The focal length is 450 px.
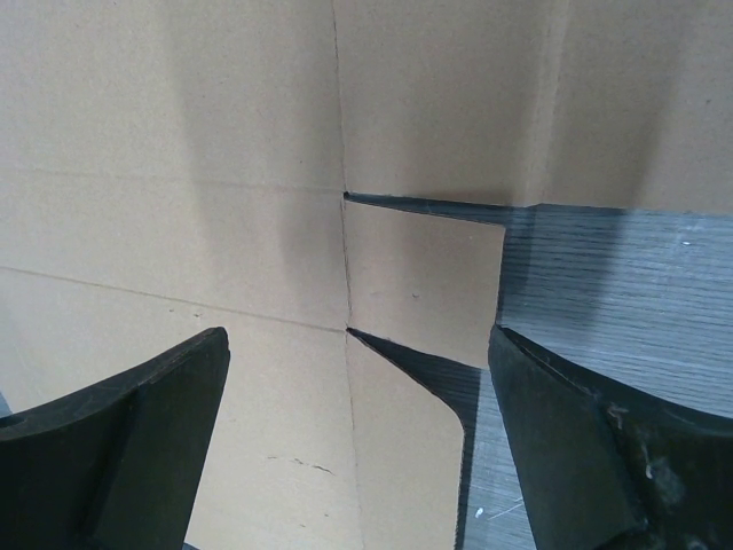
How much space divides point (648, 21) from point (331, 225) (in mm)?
109

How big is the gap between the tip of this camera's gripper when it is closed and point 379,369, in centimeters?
5.0

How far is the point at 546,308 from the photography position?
15.3 centimetres

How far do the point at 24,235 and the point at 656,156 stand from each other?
295mm

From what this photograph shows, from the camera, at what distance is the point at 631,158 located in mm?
123

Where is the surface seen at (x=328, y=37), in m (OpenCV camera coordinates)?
(-0.010, -0.075, 0.137)

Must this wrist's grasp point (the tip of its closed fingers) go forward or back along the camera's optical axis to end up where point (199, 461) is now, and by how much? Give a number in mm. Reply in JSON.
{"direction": "back", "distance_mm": 25}

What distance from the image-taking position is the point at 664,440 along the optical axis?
2.45 inches

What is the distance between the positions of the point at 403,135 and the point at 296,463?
190 mm

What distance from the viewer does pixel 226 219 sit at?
0.611 feet

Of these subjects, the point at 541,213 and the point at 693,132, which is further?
the point at 541,213

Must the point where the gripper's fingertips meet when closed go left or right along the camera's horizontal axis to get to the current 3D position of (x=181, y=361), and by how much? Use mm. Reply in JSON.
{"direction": "left", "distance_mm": 43}

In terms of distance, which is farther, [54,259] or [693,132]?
[54,259]

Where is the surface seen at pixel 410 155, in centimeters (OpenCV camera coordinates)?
(1.6, -4.0, 14.5)

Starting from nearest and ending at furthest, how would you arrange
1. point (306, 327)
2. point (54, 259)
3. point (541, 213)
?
point (541, 213), point (306, 327), point (54, 259)

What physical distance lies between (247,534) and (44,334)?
0.194 meters

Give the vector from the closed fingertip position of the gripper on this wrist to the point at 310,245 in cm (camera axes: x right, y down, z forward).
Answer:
(-1.7, -3.1, 2.7)

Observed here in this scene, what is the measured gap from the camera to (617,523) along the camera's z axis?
0.075 m

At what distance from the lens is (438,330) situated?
0.172 meters

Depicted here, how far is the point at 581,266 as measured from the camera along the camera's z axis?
0.142 m

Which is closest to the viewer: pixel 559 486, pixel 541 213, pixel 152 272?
pixel 559 486

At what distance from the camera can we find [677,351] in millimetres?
143

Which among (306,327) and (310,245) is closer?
(310,245)

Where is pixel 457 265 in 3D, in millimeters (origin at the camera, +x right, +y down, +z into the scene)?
(34, -5, 156)

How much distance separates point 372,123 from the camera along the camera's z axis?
145 mm

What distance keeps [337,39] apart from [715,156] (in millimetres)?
109
